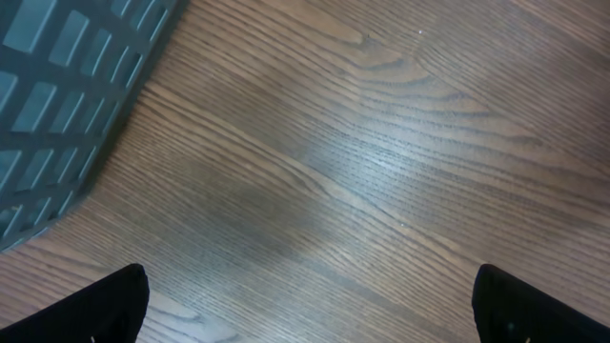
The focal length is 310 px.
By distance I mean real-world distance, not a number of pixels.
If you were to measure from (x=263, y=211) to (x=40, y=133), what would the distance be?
16.1cm

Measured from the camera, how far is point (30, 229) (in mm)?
193

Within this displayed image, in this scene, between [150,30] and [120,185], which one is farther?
[120,185]

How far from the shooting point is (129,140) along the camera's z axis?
0.264 meters

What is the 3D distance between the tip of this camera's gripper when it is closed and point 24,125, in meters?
0.149

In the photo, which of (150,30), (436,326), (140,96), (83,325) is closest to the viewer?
(83,325)

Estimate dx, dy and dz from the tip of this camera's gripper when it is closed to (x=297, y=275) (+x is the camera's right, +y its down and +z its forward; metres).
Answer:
(-0.007, 0.058, 0.181)

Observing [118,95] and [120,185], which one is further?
[120,185]

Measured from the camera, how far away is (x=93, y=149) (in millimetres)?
218

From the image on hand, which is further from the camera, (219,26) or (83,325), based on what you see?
(219,26)

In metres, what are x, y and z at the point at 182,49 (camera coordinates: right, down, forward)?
(-0.106, -0.105, 0.262)

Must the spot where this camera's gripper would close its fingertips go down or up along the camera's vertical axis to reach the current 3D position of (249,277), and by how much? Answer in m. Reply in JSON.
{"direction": "down", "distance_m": 0.060}

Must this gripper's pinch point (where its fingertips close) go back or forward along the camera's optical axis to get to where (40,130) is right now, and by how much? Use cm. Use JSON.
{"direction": "forward", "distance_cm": 5.9}

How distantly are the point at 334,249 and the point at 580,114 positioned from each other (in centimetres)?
25.6

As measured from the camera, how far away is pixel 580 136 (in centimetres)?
28.0

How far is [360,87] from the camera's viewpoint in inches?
10.62

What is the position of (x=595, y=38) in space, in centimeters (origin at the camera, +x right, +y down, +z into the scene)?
(25.9, -12.0, 27.5)

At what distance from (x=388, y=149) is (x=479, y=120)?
0.087 meters

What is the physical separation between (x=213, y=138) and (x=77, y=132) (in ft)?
0.327

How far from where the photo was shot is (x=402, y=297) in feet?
0.921

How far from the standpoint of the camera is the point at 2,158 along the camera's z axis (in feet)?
0.459

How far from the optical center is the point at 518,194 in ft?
0.919

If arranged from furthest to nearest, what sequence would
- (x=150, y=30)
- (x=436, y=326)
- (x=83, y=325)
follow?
(x=436, y=326), (x=150, y=30), (x=83, y=325)

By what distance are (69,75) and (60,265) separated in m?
0.198

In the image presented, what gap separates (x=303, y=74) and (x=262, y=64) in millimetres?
36

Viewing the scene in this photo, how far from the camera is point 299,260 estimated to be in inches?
10.84

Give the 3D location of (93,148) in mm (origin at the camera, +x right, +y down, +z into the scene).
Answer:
(-150, -17, 217)
